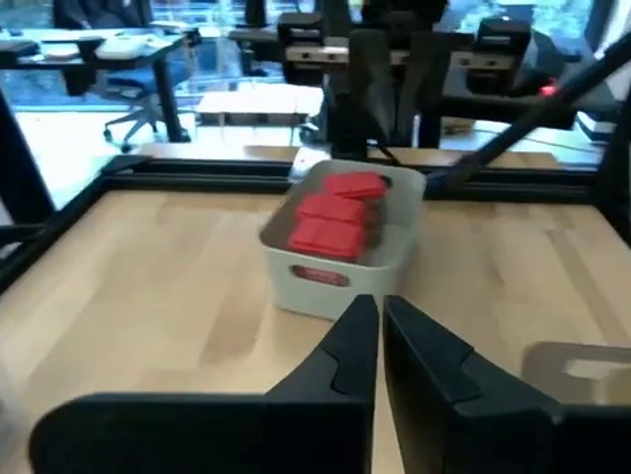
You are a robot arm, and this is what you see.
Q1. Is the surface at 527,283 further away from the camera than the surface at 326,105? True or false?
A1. false

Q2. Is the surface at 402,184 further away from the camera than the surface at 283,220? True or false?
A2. true

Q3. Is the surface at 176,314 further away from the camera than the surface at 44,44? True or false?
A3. false

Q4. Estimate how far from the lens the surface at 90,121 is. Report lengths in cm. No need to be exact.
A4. approx. 330 centimetres

